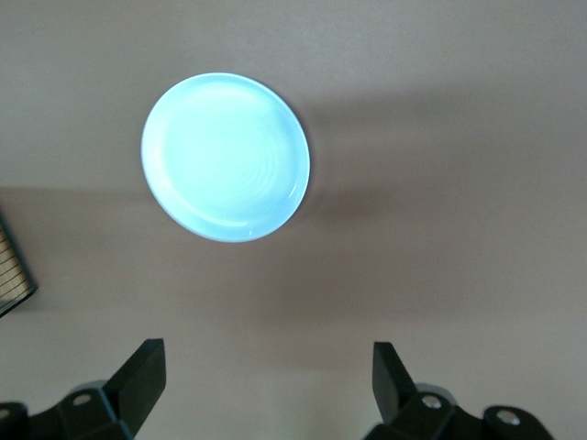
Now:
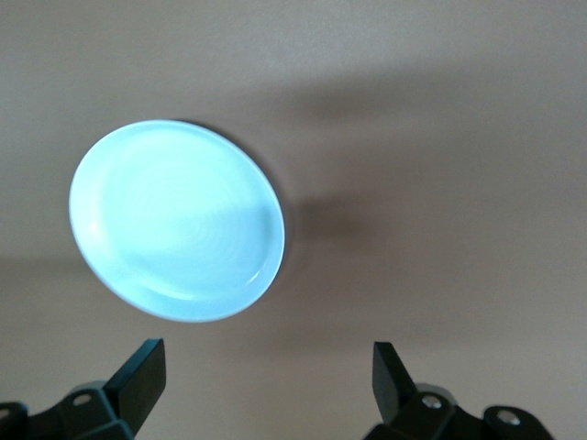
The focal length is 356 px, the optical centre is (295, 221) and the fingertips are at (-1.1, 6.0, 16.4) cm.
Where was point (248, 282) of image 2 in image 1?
[274, 210]
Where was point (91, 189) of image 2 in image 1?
[161, 126]
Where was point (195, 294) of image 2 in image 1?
[232, 221]
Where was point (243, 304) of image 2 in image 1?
[267, 230]
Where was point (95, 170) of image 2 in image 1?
[167, 110]
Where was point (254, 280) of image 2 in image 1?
[280, 209]
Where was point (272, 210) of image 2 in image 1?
[301, 153]
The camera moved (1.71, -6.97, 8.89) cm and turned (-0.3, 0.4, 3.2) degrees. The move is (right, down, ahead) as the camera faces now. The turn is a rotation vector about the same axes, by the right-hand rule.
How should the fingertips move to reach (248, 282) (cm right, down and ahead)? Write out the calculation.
Same point in image 1: (274, 210)
Lens distortion: small
With the camera's turn undone = (274, 210) rotated by (0.3, -0.4, -3.2) degrees = (271, 209)
Parallax in y = 209 − 282 = -73 px
Pixels from centre = 209 − 221 = -12 px
Depth = (focal length × move down − pixels from centre × move ahead) / parallax = (356 × (-6.97) − (-12) × 8.89) / (-73) = (-2481.32 − (-106.68)) / (-73) = -2374.64 / (-73) = 32.5 cm
Right of the camera = (x − centre x) × depth / focal length = (248 − 295) × 32.5 / 356 = -4.3 cm
Down from the camera = (y − centre y) × depth / focal length = (282 − 221) × 32.5 / 356 = 5.6 cm
From the fingertips = (right, down, depth) − fingertips = (-4.3, 5.6, 32.5) − (-1.1, 6.0, 16.4) = (-3.2, -0.4, 16.1) cm
Between the fingers? no
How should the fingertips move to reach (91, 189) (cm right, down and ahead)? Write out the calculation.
Same point in image 1: (161, 126)
Lens distortion: small
With the camera's turn undone = (161, 126) rotated by (0.3, -0.4, -3.2) degrees = (153, 131)
Parallax in x = 153 − 91 = 62 px
Pixels from centre = 153 − 295 = -142 px
Depth = (focal length × move right − pixels from centre × move ahead) / parallax = (356 × 1.71 − (-142) × 8.89) / 62 = (608.76 − (-1262.38)) / 62 = 1871.14 / 62 = 30.2 cm
Right of the camera ≈ -17.5 cm
Down from the camera ≈ -2.8 cm
From the fingertips = (right, down, depth) − fingertips = (-17.5, -2.8, 30.2) − (-1.1, 6.0, 16.4) = (-16.4, -8.8, 13.8) cm
Between the fingers? no
